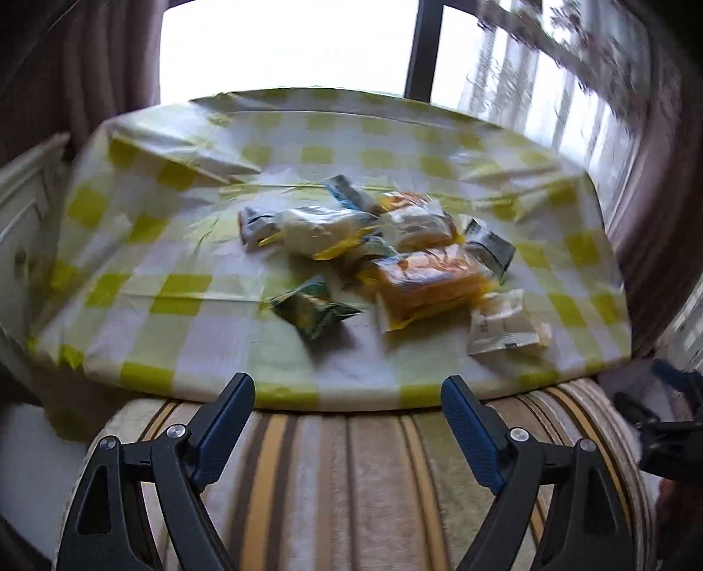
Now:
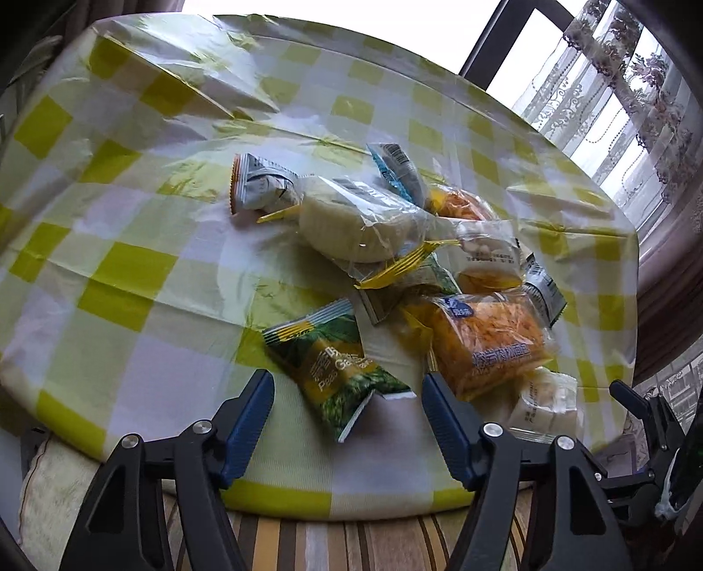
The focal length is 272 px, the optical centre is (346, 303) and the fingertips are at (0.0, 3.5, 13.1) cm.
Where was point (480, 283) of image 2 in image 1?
[417, 248]
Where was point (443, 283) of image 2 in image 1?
[384, 252]
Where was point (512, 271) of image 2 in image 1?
[440, 232]
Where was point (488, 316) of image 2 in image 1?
[416, 263]
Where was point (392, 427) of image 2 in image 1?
[360, 343]
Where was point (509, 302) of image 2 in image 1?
[439, 253]
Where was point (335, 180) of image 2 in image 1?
[299, 208]
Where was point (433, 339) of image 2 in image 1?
[378, 286]
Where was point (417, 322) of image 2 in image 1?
[368, 279]
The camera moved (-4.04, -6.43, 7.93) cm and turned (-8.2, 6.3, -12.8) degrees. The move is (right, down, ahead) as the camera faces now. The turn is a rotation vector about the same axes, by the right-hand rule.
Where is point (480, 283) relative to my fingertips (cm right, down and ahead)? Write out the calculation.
In image 1: (417, 248)
Lens distortion: too large to triangulate
Depth by eye ≈ 18.0 cm
Right of the camera ≈ 9.7 cm
Down from the camera ≈ -1.5 cm
From the fingertips = (right, down, depth) - fingertips = (9.7, -1.5, 18.0) - (0.0, 3.5, 13.1) = (9.7, -5.0, 4.9) cm
Is that point where the fingertips would close? no
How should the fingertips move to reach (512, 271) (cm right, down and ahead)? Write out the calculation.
In image 1: (440, 232)
Lens distortion: too large to triangulate
Depth by eye ≈ 17.6 cm
Right of the camera ≈ 12.5 cm
Down from the camera ≈ -2.4 cm
From the fingertips = (right, down, depth) - fingertips = (12.5, -2.4, 17.6) - (0.0, 3.5, 13.1) = (12.5, -5.9, 4.5) cm
Is that point where the fingertips would close? no
